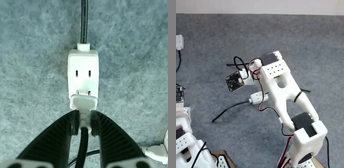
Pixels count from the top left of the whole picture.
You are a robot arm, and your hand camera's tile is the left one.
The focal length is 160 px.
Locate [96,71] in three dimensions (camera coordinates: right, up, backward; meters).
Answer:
(0.011, 0.010, -0.132)

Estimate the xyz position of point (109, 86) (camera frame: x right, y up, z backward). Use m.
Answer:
(0.025, -0.002, -0.148)

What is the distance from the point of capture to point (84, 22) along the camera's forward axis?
0.123 metres

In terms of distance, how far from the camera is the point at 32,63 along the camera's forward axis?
144 mm

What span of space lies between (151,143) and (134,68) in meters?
0.095

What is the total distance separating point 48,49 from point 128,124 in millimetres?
110

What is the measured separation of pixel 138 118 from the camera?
6.37 inches

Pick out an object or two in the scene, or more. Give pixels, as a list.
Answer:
- plug (83,102)

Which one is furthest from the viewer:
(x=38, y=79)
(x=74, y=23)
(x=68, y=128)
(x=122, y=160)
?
(x=38, y=79)

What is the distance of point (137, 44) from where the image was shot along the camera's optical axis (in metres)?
0.131

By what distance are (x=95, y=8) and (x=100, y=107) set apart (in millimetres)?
91

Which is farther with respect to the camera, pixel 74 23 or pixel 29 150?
pixel 74 23

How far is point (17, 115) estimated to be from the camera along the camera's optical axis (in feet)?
0.552

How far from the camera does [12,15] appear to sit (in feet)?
0.420

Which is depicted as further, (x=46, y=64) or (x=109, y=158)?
(x=46, y=64)

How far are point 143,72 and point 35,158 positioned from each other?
10.9 cm

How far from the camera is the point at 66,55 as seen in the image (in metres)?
0.138

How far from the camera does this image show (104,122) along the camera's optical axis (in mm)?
110
